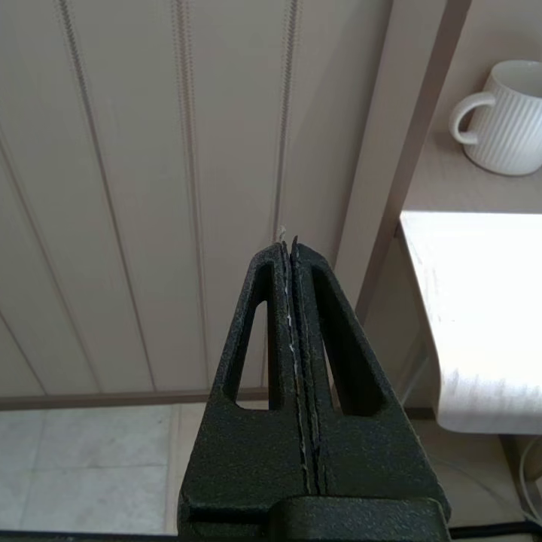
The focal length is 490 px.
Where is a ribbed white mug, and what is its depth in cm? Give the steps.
Location: (526, 100)
Opposite edges: (481, 166), (540, 62)
Size in pixels = √((540 − 481)² + (166 − 62)²) = 120 px
Physical size ≈ 13.1 cm
Depth = focal length × physical size ÷ size in pixels = 490 × 13.1 ÷ 120 = 53.5 cm
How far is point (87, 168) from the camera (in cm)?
70.1
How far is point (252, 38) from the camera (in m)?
0.57
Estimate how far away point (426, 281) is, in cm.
45.8
